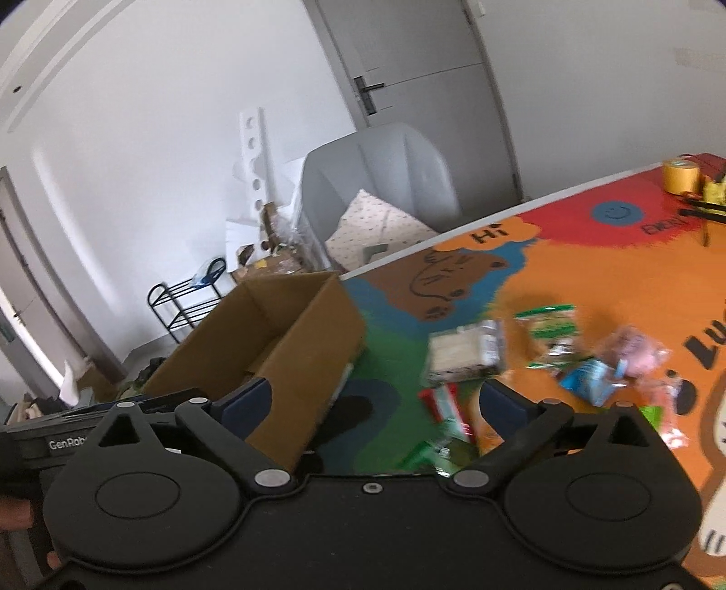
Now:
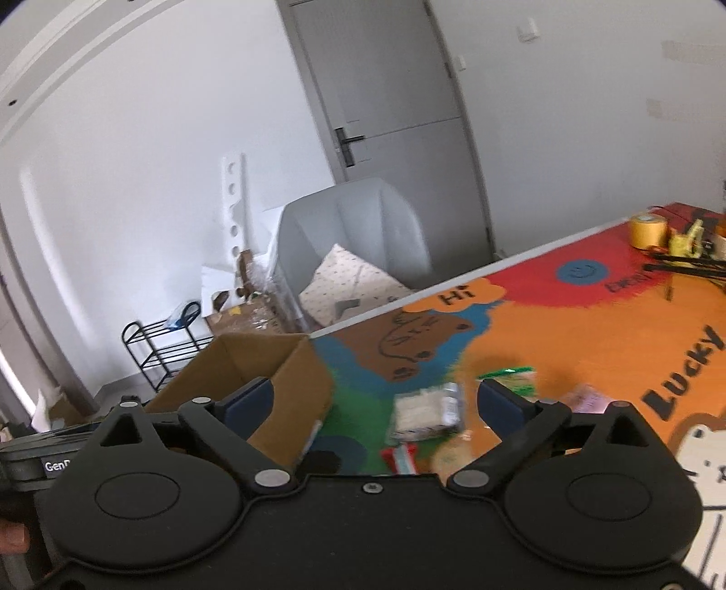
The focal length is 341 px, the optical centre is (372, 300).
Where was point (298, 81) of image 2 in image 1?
[312, 33]
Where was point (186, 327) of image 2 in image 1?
[212, 284]
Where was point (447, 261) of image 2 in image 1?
[474, 205]
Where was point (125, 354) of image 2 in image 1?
[151, 317]
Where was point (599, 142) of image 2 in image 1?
[626, 89]
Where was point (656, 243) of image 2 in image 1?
[690, 189]
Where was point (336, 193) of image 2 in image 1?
[358, 139]
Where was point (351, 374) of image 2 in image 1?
[383, 315]
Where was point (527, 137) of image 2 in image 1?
[552, 82]
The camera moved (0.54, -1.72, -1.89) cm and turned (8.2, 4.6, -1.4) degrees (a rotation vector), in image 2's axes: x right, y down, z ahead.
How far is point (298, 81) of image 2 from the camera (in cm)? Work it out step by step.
Match in image 1: (312, 33)
Lens distortion: too large to triangulate
Depth by eye ≈ 155.0 cm
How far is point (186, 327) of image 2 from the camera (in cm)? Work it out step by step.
Match in image 1: (212, 284)
Lens distortion: too large to triangulate
Depth by eye ≈ 164.8 cm
